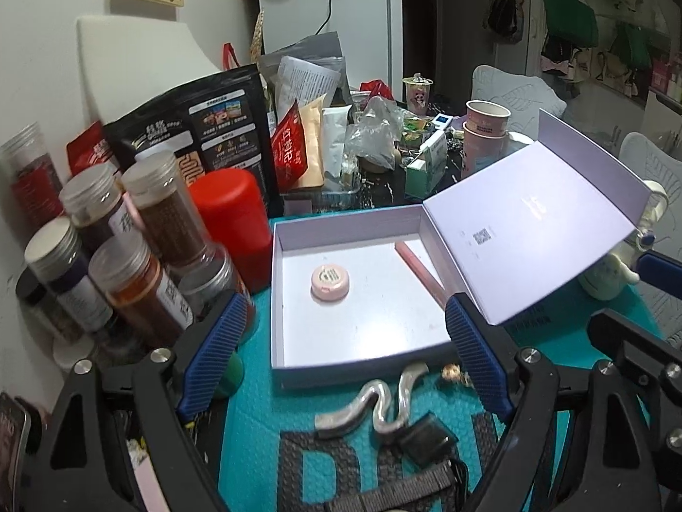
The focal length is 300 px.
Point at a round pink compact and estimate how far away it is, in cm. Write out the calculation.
Position in the image: (330, 283)
Opposite edges: (311, 283), (349, 283)
Size in the image = 349 - 311 = 38 px
Actual size ≈ 4.9 cm
Depth = focal length × actual size / size in the image = 300 × 4.9 / 38 = 38.7 cm
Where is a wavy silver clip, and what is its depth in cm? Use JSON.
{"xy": [378, 404], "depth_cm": 23.7}
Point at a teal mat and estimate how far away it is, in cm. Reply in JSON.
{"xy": [257, 414], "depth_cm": 25.8}
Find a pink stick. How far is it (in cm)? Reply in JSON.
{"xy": [420, 273], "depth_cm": 39.4}
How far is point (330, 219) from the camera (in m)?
0.432
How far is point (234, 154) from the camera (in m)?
0.414
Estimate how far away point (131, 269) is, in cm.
18.6
